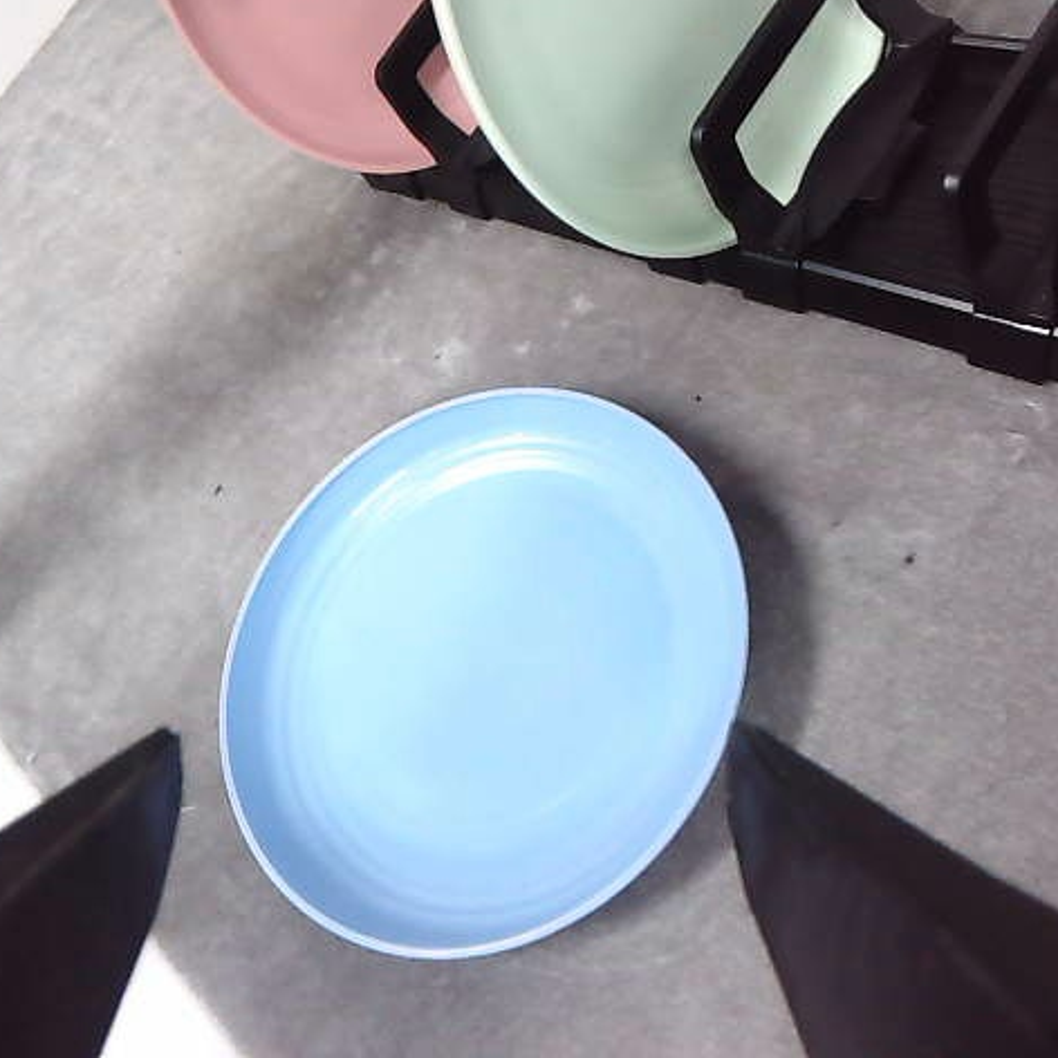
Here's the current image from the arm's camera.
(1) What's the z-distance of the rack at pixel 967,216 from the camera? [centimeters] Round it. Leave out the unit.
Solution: 28
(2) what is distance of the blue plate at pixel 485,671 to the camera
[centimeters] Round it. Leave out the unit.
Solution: 36
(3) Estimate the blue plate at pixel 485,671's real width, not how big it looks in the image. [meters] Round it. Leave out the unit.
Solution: 0.20
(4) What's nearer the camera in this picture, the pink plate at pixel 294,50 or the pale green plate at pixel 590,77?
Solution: pale green plate
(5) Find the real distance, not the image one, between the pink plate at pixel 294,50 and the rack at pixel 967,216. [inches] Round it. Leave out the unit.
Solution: 12
